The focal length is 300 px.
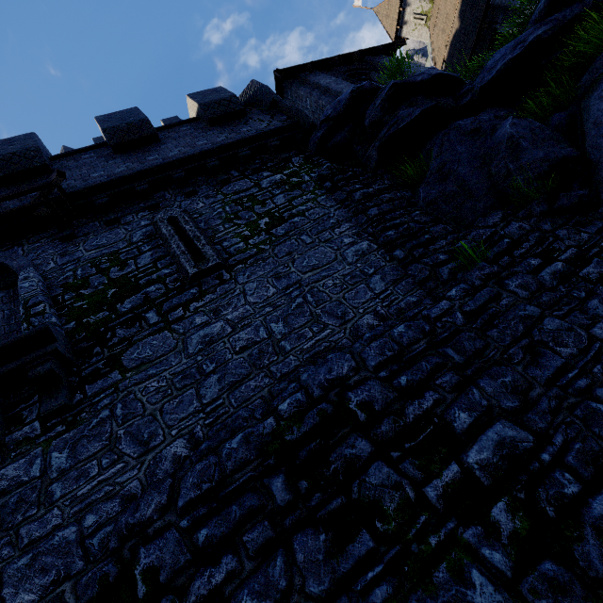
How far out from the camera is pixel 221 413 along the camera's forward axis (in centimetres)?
436

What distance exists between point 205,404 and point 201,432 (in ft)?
1.30

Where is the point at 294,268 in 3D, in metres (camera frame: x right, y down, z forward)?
(-0.14, -0.66, 6.15)

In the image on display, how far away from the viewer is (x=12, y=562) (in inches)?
134

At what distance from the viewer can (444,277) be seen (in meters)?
5.56

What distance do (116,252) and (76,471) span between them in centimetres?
447

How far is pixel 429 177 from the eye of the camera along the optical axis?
283 inches

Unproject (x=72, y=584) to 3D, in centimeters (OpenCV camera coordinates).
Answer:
(-248, 306, 326)

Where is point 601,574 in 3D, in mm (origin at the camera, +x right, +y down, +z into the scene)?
(2562, 2329, 2574)

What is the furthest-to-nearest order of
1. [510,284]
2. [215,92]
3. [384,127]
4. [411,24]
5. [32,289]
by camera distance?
[411,24] → [215,92] → [384,127] → [32,289] → [510,284]

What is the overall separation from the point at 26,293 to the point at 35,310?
1.92 ft

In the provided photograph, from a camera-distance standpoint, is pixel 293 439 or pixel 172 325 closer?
pixel 293 439

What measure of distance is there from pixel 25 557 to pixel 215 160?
28.2ft

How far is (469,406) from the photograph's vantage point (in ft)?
12.2

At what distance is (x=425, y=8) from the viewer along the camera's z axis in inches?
1141

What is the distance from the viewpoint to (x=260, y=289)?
229 inches

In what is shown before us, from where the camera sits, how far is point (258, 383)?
462 cm

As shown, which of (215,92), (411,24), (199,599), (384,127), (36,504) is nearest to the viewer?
(199,599)

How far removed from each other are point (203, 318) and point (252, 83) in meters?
10.2

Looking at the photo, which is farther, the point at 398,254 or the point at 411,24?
the point at 411,24

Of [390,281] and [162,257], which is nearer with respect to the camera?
[390,281]

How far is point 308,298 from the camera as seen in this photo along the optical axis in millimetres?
5648

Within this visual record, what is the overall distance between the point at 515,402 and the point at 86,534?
5.39 metres
